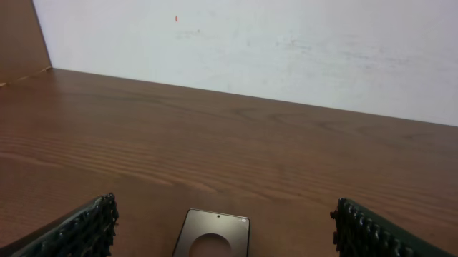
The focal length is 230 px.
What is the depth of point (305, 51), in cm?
54.6
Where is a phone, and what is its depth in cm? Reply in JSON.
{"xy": [215, 232], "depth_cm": 25.9}
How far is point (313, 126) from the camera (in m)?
0.52
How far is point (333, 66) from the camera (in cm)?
55.6
